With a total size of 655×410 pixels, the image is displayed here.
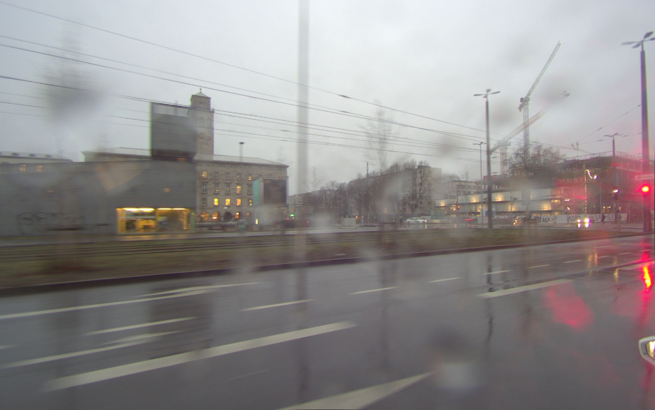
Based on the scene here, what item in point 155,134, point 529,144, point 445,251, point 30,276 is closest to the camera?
point 30,276

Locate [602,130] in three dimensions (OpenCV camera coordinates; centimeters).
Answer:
(2211, -601, 2725)

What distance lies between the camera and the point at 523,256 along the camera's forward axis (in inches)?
734

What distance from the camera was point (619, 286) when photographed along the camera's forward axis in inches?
1058

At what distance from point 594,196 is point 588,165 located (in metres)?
2.56

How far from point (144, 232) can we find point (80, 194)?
6.60m

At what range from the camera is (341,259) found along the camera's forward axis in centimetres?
1002

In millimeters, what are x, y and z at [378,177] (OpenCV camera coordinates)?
(1918, -1141, 13385)

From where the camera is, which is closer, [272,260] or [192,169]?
[272,260]

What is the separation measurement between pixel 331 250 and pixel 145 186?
30424 millimetres

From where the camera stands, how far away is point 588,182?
2812 cm

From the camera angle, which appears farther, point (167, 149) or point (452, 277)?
point (167, 149)

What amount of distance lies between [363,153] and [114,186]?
102ft

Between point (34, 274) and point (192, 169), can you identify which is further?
point (192, 169)

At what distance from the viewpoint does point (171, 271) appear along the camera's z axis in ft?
26.5

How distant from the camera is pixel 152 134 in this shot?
35.8 meters

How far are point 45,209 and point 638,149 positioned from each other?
51023 millimetres

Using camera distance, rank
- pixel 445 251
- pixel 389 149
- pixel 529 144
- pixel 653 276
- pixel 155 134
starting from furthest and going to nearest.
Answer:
pixel 155 134 → pixel 653 276 → pixel 529 144 → pixel 389 149 → pixel 445 251

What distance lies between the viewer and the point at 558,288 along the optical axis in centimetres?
697

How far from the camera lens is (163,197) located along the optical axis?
36.1 metres

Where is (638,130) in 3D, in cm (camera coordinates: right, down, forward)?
(2388, -569, 2597)

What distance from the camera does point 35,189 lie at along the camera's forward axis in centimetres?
3123

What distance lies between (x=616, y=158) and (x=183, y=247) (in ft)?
105
